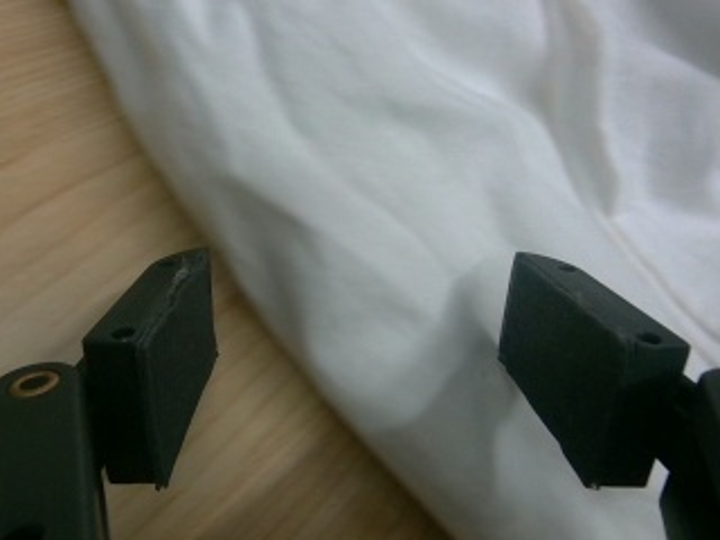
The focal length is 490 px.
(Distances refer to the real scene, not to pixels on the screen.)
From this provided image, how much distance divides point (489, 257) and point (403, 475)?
5.7cm

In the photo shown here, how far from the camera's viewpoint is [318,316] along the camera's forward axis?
0.099 m

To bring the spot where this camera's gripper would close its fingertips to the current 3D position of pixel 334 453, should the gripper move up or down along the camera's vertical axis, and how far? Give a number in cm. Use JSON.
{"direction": "down", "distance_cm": 2.8}

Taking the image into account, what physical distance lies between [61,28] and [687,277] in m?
0.195

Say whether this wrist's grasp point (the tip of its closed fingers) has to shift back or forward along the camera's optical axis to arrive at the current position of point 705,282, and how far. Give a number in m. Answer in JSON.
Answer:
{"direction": "forward", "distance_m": 0.043}

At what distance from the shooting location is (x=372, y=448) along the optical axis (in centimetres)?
9.6

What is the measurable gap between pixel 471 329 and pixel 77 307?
0.275ft

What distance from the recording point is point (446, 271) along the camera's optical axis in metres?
0.115

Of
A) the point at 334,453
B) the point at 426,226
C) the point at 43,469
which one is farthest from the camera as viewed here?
the point at 426,226

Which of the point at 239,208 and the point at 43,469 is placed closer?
the point at 43,469

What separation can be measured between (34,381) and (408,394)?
65 millimetres

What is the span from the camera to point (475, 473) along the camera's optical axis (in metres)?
0.096

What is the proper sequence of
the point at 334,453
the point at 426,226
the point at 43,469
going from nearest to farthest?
the point at 43,469, the point at 334,453, the point at 426,226

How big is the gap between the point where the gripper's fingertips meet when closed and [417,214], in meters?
0.027

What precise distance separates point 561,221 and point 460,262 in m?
0.042

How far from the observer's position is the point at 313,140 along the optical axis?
0.120 m

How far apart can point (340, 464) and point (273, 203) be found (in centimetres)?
5.5

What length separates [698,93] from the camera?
0.652 feet

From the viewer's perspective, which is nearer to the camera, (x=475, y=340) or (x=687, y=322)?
(x=475, y=340)

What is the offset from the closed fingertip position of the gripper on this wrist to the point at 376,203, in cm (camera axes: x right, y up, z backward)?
(0.5, 2.3, -0.4)

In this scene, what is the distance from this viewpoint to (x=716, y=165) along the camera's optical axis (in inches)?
7.38

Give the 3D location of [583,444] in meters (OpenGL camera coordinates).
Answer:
(0.034, -0.026, -0.077)

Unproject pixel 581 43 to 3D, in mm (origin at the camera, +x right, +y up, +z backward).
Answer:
(80, 83, -186)

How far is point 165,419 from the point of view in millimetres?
67

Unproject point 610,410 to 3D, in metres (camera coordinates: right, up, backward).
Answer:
(0.035, -0.020, -0.072)

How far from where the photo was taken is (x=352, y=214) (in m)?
0.112
